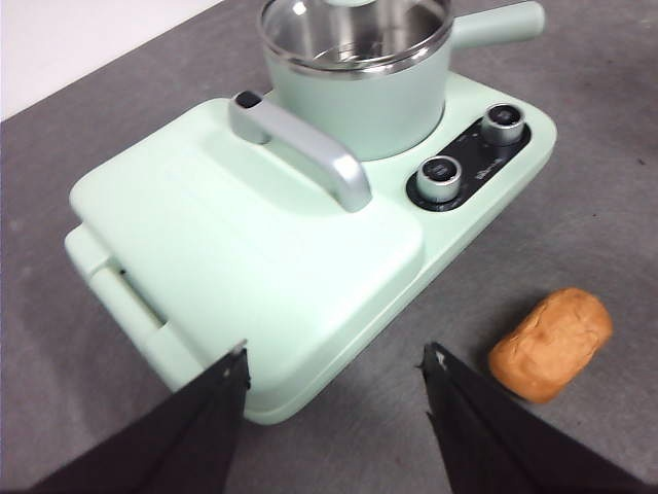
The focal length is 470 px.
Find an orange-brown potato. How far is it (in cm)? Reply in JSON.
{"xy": [552, 345], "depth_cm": 30.9}
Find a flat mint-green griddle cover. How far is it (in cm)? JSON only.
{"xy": [242, 232], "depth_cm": 32.8}
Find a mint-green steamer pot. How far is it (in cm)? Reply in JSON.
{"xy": [357, 95], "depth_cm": 35.3}
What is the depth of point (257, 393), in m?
0.267
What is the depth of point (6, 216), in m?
0.494
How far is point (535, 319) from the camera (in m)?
0.324
